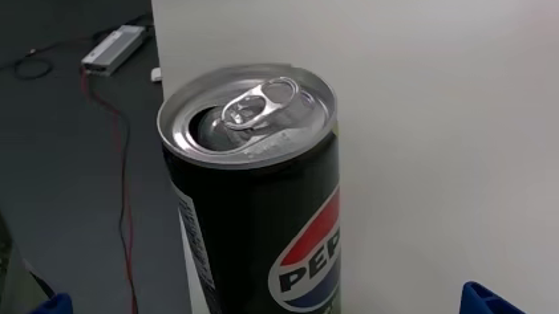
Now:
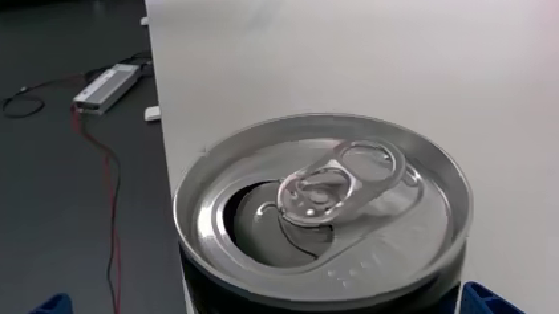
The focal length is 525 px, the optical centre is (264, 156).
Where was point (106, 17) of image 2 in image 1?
out of view
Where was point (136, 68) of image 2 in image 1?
[141, 29]
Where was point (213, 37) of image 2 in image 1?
[207, 2]
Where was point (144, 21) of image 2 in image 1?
out of view
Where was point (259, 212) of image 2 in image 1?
[214, 124]
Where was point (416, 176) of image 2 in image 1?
[310, 99]
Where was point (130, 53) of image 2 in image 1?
[136, 15]
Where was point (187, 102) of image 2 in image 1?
[184, 60]
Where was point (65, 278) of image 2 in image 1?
[79, 231]
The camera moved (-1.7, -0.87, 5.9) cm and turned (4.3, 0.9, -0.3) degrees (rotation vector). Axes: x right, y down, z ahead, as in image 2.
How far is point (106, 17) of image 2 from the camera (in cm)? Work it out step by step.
In image 1: out of view, so can't triangulate
Depth ~ 303.3 cm
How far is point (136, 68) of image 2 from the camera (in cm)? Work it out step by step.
In image 1: (141, 29)
Lens distortion: small
Corrected for the turn = (141, 29) rotated by (-4.3, -0.9, 0.3) degrees = (135, 69)
Shift in x = 135 - 136 = -1 px, too small to triangulate
Depth ~ 232.5 cm
